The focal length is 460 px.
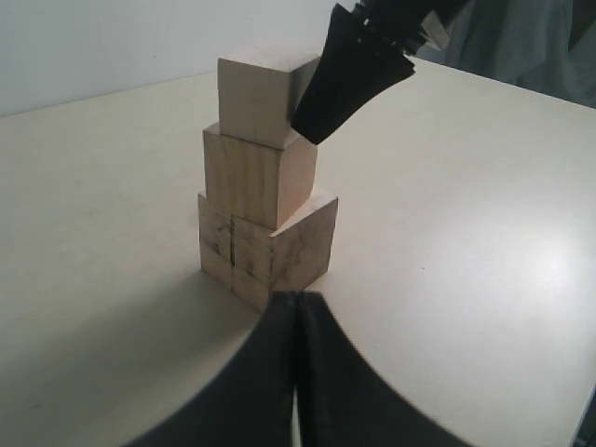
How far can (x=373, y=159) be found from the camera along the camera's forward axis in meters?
0.593

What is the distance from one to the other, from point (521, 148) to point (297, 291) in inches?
17.30

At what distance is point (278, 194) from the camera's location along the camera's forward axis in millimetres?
303

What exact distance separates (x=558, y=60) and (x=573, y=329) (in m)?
1.718

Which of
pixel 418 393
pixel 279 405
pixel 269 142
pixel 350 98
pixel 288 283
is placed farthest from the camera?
pixel 288 283

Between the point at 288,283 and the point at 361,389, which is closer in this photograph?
the point at 361,389

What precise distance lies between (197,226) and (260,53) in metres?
0.215

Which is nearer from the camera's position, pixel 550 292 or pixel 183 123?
pixel 550 292

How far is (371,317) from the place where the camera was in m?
0.368

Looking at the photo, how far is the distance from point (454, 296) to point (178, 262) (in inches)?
9.53

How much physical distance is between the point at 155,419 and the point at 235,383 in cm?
24.9

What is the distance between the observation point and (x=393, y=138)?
650 mm

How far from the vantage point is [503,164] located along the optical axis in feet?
1.983

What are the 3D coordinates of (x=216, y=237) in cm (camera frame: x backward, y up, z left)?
(-36.3, -2.7, 6.3)

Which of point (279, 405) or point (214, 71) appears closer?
point (279, 405)

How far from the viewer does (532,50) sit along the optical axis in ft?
5.576

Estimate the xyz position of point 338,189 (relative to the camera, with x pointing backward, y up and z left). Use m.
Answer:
(-0.527, 0.015, -0.049)

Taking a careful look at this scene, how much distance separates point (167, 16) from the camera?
0.728m

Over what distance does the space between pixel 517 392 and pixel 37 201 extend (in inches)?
18.06

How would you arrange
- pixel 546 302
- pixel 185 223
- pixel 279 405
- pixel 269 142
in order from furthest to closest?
pixel 185 223 > pixel 546 302 > pixel 269 142 > pixel 279 405

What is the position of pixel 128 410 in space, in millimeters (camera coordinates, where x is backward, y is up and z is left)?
(-291, -130, 105)

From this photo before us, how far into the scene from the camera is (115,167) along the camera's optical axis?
1.756 feet

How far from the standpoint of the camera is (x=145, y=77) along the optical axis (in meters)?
0.747
